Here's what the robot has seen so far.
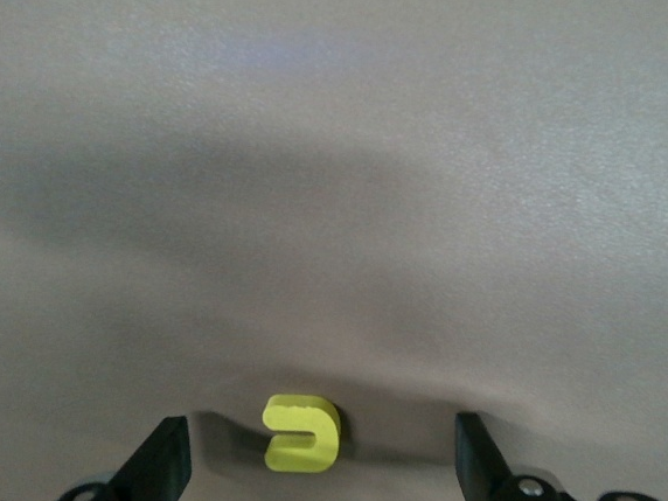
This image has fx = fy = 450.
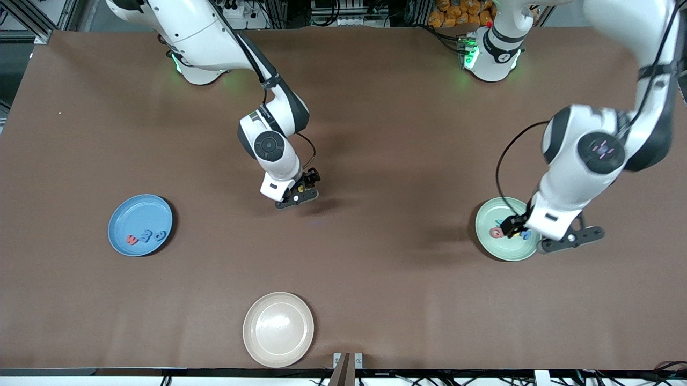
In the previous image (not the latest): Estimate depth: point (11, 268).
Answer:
15.0 cm
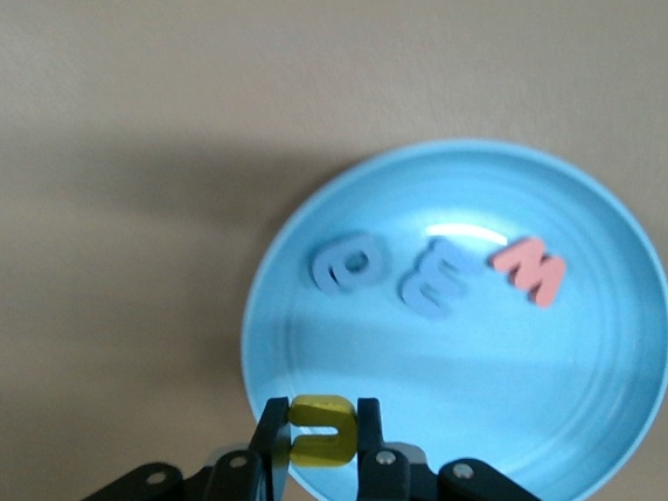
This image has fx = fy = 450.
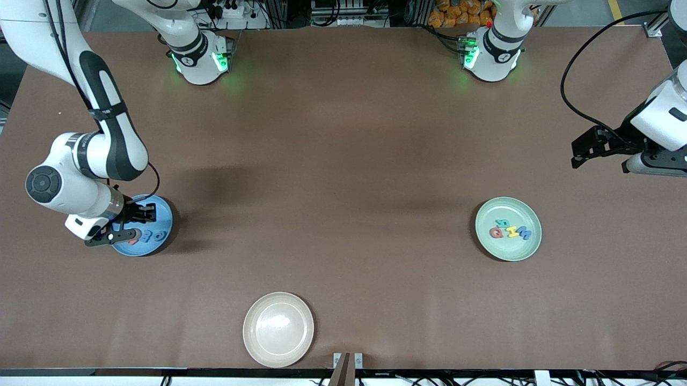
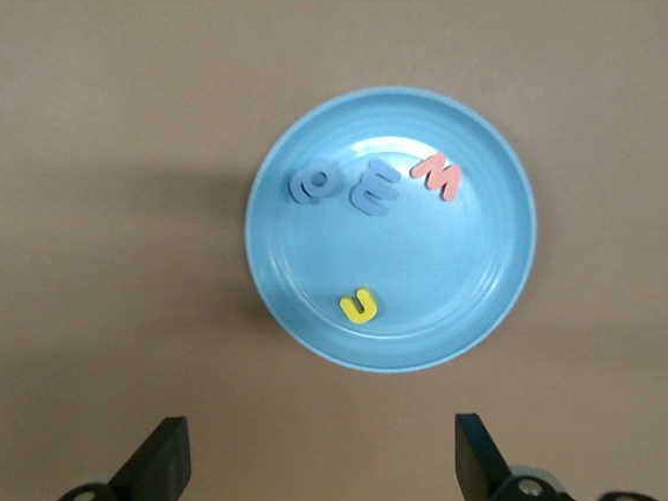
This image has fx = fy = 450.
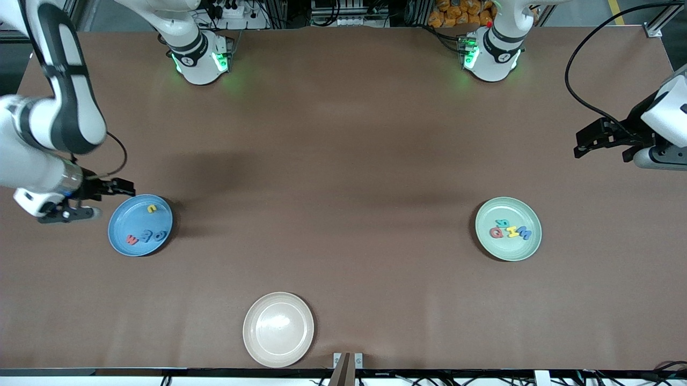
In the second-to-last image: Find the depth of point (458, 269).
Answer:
32.7 cm
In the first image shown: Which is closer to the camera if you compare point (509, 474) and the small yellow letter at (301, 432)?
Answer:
point (509, 474)
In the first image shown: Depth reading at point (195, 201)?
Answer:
14.0 cm
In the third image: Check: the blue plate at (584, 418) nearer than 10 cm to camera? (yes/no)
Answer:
no
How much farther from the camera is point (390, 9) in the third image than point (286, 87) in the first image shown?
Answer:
6.7 cm
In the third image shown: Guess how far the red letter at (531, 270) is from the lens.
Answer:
20.7 cm
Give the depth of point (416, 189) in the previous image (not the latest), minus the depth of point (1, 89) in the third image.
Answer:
10.3 cm
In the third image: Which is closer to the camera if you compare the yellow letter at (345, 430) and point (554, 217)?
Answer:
the yellow letter at (345, 430)
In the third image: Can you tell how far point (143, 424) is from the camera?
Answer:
24.6 cm
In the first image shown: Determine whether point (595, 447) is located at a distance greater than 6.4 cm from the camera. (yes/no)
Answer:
yes
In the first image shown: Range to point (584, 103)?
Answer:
12.4 cm
